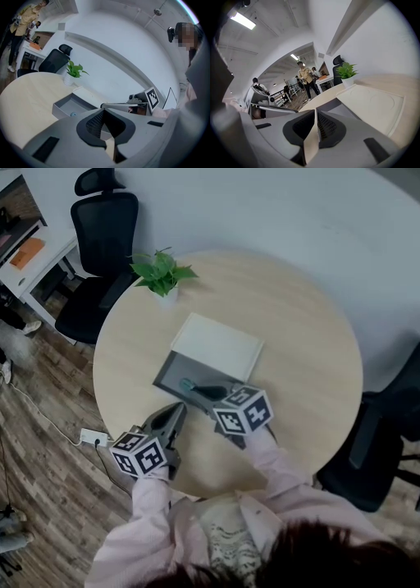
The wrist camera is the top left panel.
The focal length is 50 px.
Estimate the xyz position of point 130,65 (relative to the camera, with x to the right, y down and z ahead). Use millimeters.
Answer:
(483, -330, 834)

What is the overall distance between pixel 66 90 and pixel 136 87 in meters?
1.110

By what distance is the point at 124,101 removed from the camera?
915 mm

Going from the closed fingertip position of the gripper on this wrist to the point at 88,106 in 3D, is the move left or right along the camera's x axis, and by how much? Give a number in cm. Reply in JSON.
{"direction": "left", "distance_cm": 9.7}

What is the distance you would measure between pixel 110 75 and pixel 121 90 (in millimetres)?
356

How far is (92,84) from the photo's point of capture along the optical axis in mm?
893

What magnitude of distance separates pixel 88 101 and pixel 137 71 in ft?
3.229

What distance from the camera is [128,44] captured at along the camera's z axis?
0.749m

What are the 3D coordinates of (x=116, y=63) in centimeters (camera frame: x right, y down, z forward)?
(23.1, -36.8, 89.3)

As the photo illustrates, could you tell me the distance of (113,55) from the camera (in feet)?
2.878

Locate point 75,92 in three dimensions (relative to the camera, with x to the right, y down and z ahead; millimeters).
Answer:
(-153, 47, 240)

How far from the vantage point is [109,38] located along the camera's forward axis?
0.731 m

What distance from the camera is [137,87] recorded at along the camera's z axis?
91.4 centimetres

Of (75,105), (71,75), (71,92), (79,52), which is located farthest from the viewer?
(79,52)

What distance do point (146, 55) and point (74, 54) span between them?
59.63 inches

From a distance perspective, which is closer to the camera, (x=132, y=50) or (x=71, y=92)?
(x=71, y=92)

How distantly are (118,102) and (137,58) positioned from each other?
901 mm

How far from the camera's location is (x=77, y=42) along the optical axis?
0.862 m

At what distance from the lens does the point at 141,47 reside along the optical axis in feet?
2.511

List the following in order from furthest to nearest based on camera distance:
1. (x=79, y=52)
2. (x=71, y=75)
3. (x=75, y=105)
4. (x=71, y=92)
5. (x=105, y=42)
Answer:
(x=79, y=52) → (x=105, y=42) → (x=71, y=75) → (x=75, y=105) → (x=71, y=92)

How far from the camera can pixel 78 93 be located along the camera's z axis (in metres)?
0.252

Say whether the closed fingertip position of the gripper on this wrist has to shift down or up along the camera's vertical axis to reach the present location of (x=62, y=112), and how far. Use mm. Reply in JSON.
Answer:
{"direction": "down", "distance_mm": 37}

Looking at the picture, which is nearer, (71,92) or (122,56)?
(71,92)

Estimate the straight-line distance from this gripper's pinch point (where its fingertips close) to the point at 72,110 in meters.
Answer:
0.194

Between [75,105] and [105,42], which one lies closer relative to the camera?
[75,105]

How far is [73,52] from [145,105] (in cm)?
130.4

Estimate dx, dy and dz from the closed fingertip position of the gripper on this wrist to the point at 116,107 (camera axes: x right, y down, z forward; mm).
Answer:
(23, 10, 11)
